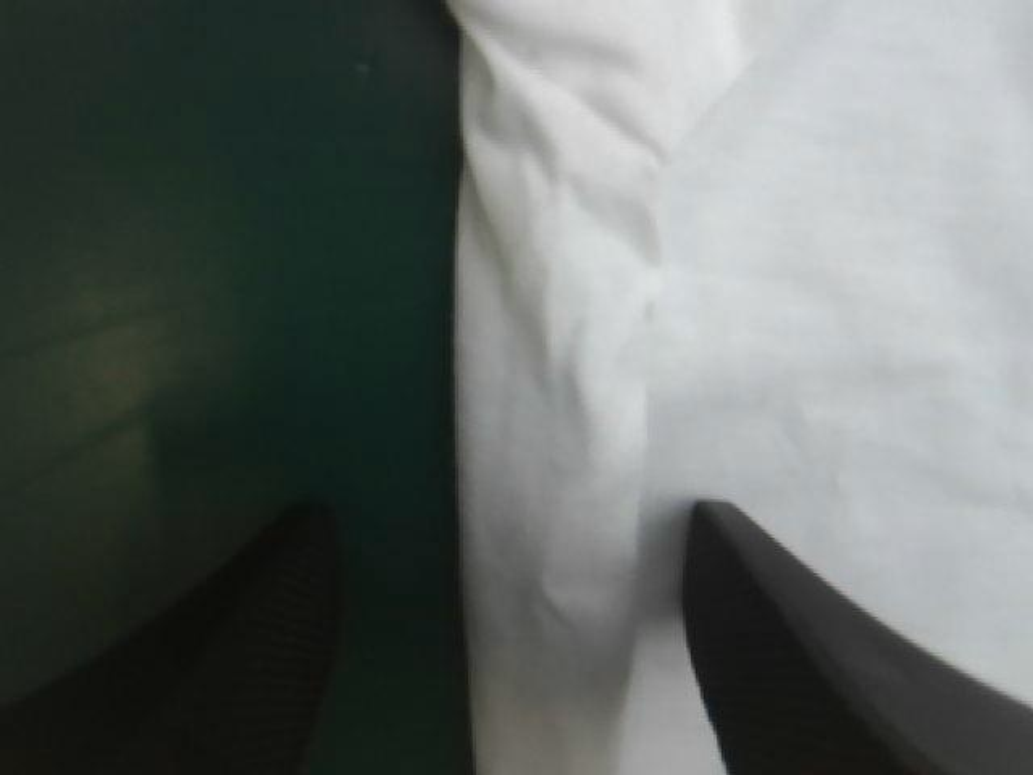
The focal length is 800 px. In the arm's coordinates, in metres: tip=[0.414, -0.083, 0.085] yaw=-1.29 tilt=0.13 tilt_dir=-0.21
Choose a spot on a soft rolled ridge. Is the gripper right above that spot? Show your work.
Soft rolled ridge: pixel (557, 406)
Where the gripper would land: (520, 557)
Error right in the picture ≈ 0.005 m
Error up in the picture ≈ 0.026 m
Picture right, in the arm's axes = (cos(yaw), sin(yaw)) = (cos(-1.29), sin(-1.29)) = (0.277, -0.961)
Picture up, in the arm's axes = (-sin(yaw), cos(yaw)) = (0.961, 0.277)
Move = error right × picture right + error up × picture up = 0.005 × (0.277, -0.961) + 0.026 × (0.961, 0.277) = (0.026, 0.002) m
Target = tip + move = (0.414, -0.083) + (0.026, 0.002) = (0.440, -0.081) m
Length of the move = √(0.026² + 0.002²) = 0.026 m
Lined up (within 0.02 m)? 0.026 ≥ 0.02, so no
